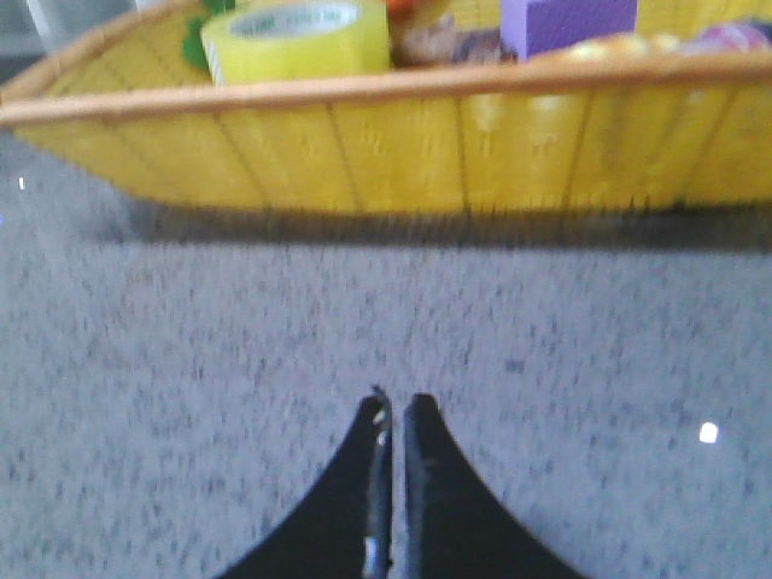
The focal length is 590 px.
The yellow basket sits 9 inches from the camera.
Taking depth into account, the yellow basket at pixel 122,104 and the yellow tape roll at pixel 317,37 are 5 inches apart.
